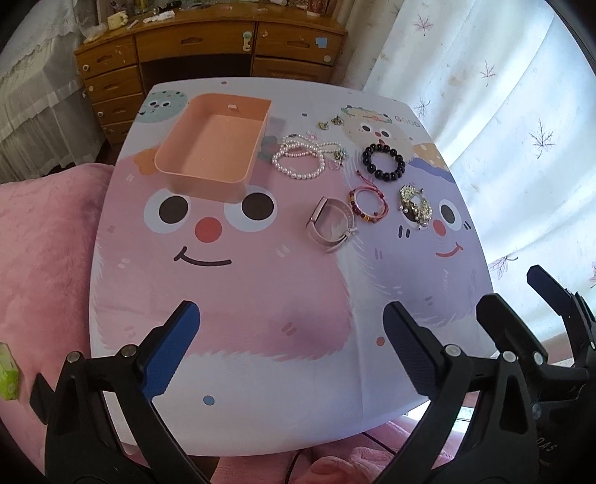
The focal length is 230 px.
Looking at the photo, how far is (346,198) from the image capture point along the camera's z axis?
0.328m

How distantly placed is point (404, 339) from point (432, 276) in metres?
0.269

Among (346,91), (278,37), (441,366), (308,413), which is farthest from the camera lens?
(278,37)

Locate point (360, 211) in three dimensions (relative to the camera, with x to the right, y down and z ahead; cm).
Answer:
(9.7, -3.3, 32.0)

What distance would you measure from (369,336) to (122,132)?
1390mm

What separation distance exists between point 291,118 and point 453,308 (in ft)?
1.428

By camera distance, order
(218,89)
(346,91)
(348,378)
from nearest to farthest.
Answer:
(348,378)
(218,89)
(346,91)

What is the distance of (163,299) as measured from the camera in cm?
22.6

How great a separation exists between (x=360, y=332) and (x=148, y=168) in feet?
1.230

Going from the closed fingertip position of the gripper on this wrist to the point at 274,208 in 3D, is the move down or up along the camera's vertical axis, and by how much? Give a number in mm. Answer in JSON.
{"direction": "up", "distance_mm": 69}

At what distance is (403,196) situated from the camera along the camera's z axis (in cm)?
35.1

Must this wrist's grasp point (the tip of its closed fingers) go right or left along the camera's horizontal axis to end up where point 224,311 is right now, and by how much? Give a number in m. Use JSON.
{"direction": "left", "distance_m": 0.075}

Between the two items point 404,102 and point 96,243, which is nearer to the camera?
point 96,243

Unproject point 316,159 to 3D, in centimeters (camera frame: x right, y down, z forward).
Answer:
(3.8, -11.8, 35.0)

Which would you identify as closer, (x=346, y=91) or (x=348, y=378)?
(x=348, y=378)

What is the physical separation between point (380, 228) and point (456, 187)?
0.882 ft

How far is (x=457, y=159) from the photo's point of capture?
0.409m

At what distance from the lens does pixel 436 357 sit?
70 mm

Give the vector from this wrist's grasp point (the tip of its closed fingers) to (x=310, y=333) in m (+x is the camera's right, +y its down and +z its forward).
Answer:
(0.021, 0.078, 0.113)

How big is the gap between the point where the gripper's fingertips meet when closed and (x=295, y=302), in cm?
13.2

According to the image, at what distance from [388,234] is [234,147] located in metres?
0.266

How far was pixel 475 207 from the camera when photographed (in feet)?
1.238

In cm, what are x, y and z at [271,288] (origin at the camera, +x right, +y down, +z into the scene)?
(-2.4, 6.2, 25.7)

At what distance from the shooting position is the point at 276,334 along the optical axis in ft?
0.778

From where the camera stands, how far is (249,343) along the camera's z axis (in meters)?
0.227

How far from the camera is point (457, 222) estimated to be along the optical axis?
1.200 feet

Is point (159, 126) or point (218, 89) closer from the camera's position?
point (159, 126)
